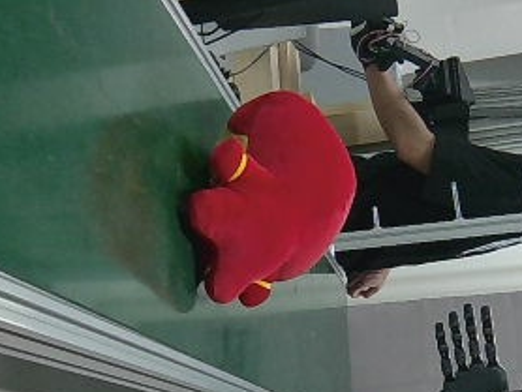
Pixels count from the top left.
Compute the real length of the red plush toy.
about 17.6 centimeters
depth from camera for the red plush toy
about 66.0 centimeters
